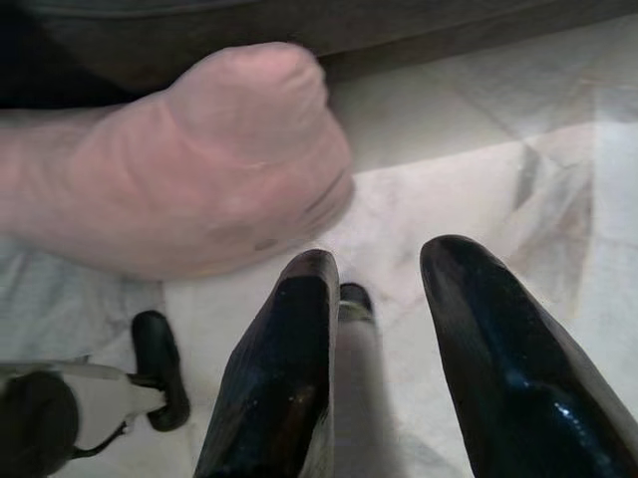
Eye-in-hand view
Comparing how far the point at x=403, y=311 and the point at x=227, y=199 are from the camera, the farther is the point at x=403, y=311.
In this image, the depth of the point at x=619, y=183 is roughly 0.592 m.
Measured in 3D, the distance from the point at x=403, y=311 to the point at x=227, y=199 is 0.366 m.
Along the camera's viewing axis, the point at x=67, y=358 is 0.684 m out.
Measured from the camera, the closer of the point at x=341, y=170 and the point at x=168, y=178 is the point at x=168, y=178.
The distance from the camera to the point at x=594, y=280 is 0.599 m.
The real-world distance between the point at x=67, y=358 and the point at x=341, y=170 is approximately 0.582 m.
